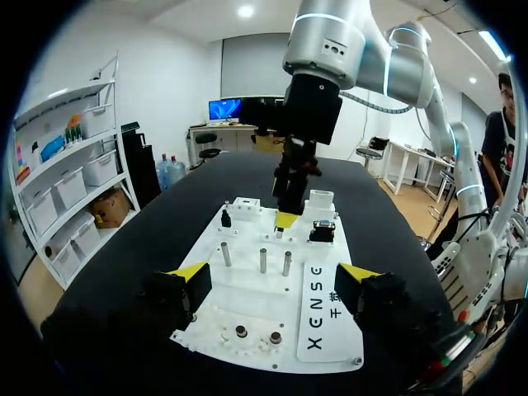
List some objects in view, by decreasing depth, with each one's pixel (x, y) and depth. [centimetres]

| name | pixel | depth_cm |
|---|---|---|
| white desk | [237, 137] | 283.6 |
| computer monitor | [227, 108] | 259.7 |
| black stool | [204, 139] | 212.8 |
| black stool | [374, 150] | 198.0 |
| white desk | [407, 151] | 179.7 |
| metal cylindrical peg | [224, 249] | 21.0 |
| metal cylindrical peg | [286, 266] | 20.2 |
| white assembly board | [272, 304] | 17.8 |

